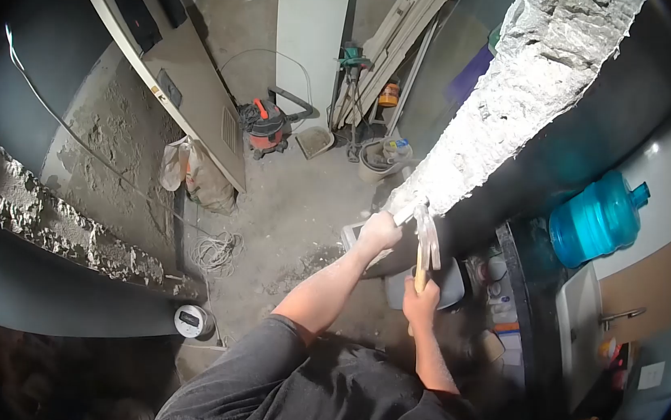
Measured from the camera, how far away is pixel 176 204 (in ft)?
4.788

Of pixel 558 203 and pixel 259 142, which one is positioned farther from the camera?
pixel 259 142

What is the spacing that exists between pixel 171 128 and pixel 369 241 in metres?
1.645

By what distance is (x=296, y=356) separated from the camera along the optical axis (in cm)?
28.4

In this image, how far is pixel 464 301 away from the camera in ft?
4.872

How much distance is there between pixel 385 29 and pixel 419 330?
1.766 metres

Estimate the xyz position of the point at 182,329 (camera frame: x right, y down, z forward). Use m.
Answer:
(-0.841, 0.641, 1.049)

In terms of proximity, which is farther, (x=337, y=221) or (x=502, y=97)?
(x=337, y=221)

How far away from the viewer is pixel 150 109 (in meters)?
1.057

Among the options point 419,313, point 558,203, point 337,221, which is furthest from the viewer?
point 337,221

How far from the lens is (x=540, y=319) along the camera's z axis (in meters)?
0.560

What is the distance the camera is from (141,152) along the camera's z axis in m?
0.985

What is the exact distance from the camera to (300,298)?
0.378m

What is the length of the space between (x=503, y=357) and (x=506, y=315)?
0.935 ft

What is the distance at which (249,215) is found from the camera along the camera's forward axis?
1.594 m

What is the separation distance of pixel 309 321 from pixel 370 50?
179.4 cm

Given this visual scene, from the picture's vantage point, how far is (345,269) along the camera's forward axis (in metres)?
0.446

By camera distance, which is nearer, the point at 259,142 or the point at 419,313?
the point at 419,313

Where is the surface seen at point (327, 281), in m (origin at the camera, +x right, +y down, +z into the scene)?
(-0.014, 0.122, 0.412)

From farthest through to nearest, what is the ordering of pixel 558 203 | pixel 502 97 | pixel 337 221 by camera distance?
1. pixel 337 221
2. pixel 558 203
3. pixel 502 97

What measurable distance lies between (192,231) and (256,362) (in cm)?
154.4

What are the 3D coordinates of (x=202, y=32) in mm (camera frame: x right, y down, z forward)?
(-865, -1155, 1124)

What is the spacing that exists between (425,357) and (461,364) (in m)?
1.270
